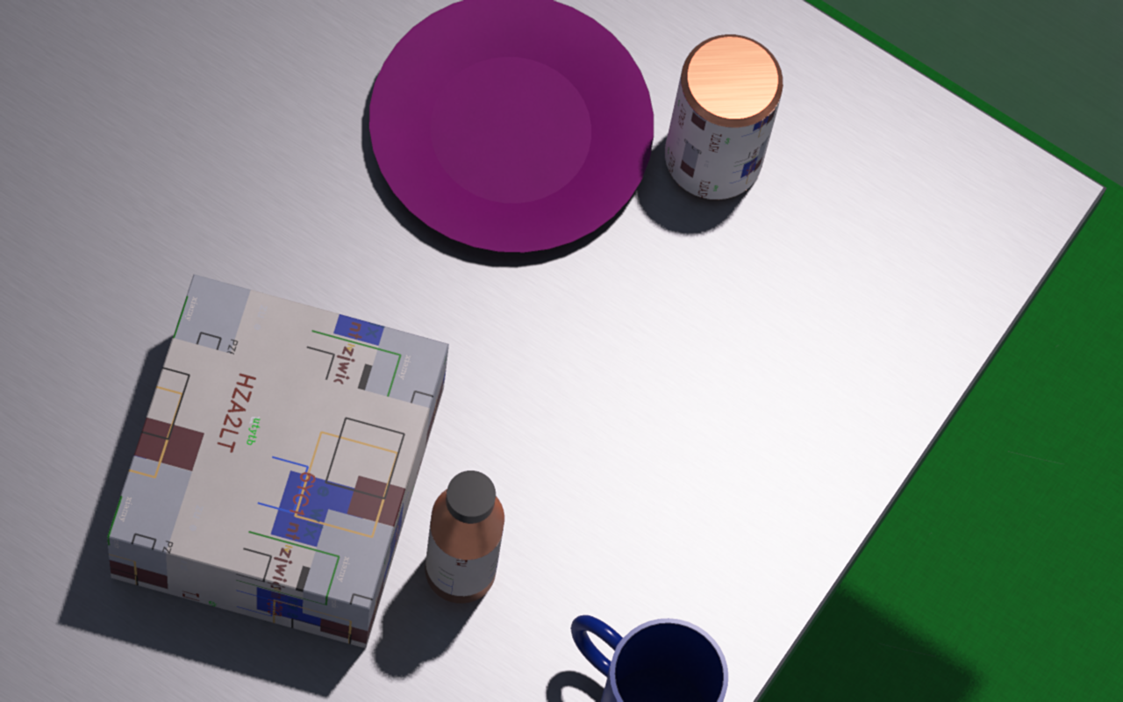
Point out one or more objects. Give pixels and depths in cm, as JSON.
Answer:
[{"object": "mug", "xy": [655, 661], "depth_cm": 261.6}, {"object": "box", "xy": [277, 461], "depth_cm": 258.4}]

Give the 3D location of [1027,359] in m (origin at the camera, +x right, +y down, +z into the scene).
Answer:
(0.392, 0.007, 3.491)

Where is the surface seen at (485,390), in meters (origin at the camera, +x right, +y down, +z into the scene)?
(-0.049, 0.026, 2.697)

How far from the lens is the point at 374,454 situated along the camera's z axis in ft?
8.499

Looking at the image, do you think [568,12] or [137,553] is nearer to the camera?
[137,553]

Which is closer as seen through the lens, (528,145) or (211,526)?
(211,526)

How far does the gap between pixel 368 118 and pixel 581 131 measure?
0.142 meters

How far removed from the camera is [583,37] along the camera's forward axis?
2.782 meters

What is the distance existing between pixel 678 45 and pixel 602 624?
0.451 m

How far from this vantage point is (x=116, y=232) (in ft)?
8.926

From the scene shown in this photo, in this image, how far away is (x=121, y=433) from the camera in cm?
266.9

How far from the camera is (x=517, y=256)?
2734mm

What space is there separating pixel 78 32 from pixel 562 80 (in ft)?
1.066

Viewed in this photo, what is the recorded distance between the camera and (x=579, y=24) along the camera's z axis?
2783 mm

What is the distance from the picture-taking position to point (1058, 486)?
11.320 feet

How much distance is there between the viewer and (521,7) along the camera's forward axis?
9.139 ft

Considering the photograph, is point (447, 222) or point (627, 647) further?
point (447, 222)

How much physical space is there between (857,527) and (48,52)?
0.624m
